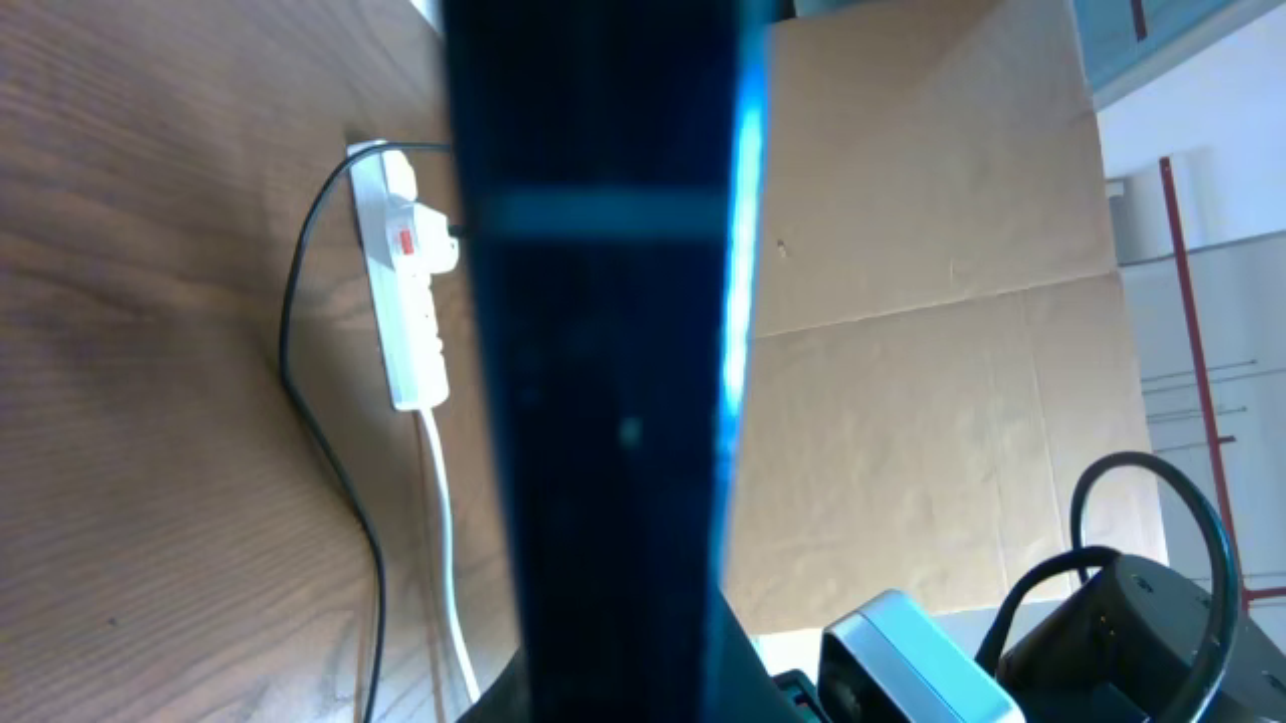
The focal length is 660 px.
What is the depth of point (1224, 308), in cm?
257.0
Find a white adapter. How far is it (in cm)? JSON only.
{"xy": [408, 244], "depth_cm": 46.8}
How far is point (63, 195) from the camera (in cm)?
25.7
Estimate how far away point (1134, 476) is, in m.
0.81
